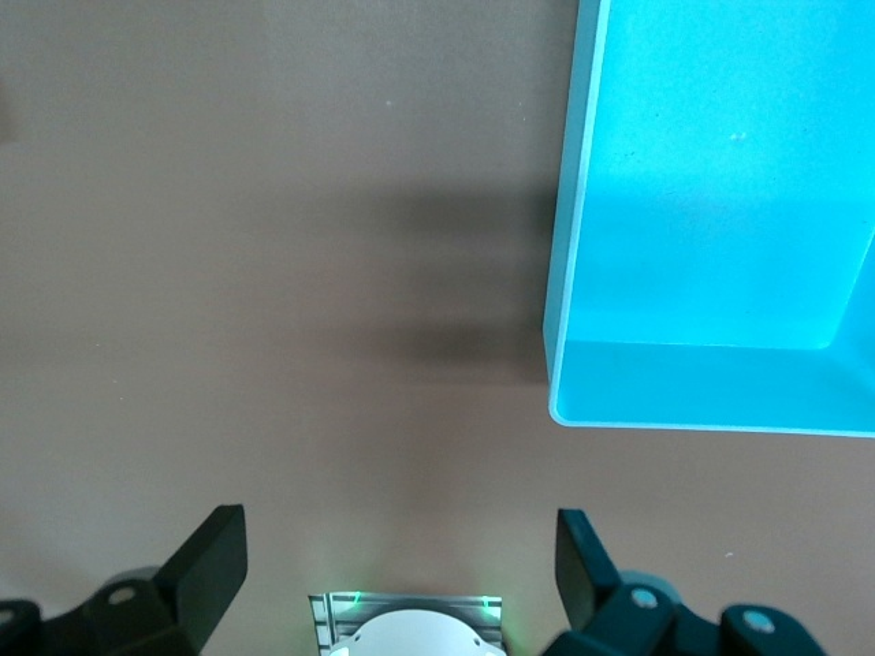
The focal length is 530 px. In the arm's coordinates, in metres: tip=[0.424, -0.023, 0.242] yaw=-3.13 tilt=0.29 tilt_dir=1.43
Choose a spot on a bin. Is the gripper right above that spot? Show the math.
Bin: at (563, 274)
Going straight down, the gripper lands at: (436, 279)
Error right in the picture ≈ 0.073 m
Error up in the picture ≈ 0.032 m
Picture right, in the arm's axes = (cos(yaw), sin(yaw)) = (cos(-3.13), sin(-3.13)) = (-1.000, -0.012)
Picture up, in the arm's axes = (-sin(yaw), cos(yaw)) = (0.012, -1.000)
Move = error right × picture right + error up × picture up = 0.073 × (-1.000, -0.012) + 0.032 × (0.012, -1.000) = (-0.073, -0.033) m
Goal = tip + move = (0.424, -0.023) + (-0.073, -0.033) = (0.351, -0.056) m
Length of the move = √((-0.073)² + (-0.033)²) = 0.080 m
Lined up (within 0.02 m)? 0.080 ≥ 0.02, so no
